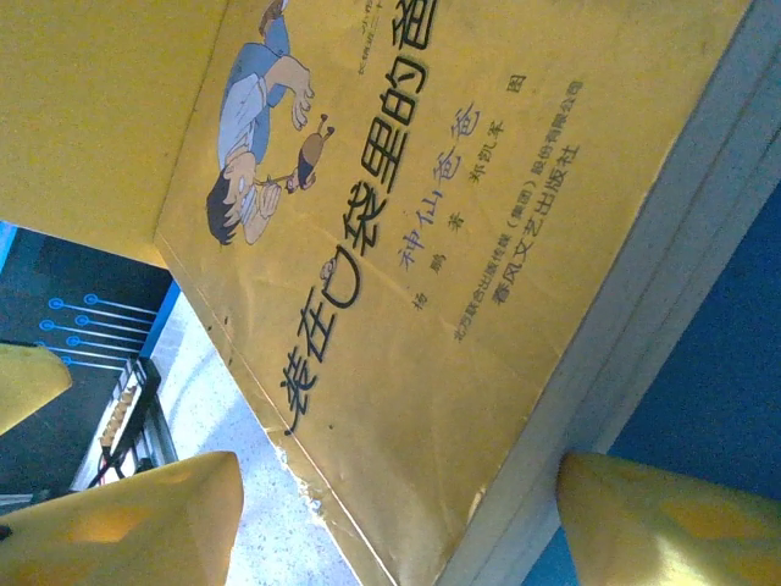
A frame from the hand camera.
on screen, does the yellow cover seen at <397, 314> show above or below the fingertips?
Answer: above
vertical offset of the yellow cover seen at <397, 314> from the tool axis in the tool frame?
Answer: up 1.0 inches
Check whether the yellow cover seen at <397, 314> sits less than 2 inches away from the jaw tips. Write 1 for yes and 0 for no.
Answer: 1
